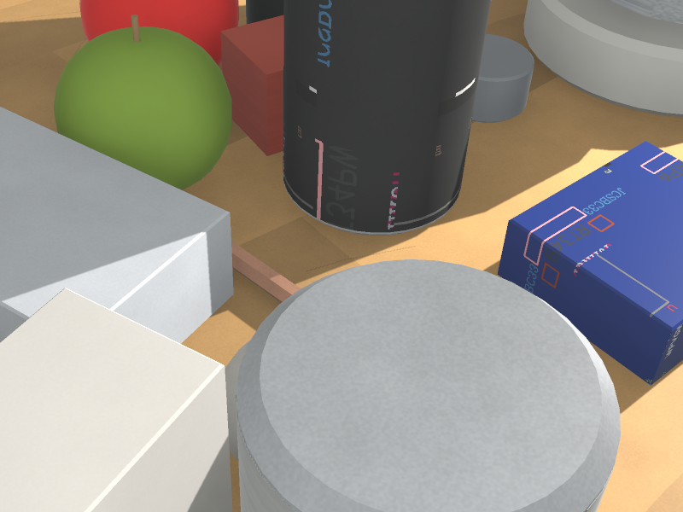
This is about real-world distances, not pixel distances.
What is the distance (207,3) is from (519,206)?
0.159m

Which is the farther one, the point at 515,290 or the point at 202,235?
the point at 202,235

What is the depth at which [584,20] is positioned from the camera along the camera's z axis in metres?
0.447

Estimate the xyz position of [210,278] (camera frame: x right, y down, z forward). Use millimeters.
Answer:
(-45, 8, 329)

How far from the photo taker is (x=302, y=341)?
0.548 feet

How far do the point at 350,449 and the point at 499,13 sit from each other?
1.359 feet

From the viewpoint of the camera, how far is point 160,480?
231 millimetres

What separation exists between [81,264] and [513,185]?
19.0 cm

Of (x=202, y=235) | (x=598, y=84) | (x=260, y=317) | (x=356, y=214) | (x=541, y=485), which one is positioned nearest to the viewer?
(x=541, y=485)

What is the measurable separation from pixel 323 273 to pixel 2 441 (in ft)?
0.534

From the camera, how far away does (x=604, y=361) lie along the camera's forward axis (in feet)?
1.092

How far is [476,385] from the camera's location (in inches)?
6.36

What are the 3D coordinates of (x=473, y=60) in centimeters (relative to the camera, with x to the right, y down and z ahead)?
(4.7, -7.0, 34.0)

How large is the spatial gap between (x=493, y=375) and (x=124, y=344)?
0.112 metres

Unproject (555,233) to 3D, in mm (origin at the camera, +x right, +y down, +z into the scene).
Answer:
(76, -8, 340)

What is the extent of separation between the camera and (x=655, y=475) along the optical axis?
0.977 feet

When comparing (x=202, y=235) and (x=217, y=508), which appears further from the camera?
(x=202, y=235)

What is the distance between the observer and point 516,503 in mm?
144

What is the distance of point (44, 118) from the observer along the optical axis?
42.8cm

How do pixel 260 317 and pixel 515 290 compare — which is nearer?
pixel 515 290

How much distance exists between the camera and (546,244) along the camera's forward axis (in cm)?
33.6

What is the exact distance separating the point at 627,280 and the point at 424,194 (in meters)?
0.083

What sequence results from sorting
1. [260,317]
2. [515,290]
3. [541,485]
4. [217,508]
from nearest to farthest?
1. [541,485]
2. [515,290]
3. [217,508]
4. [260,317]
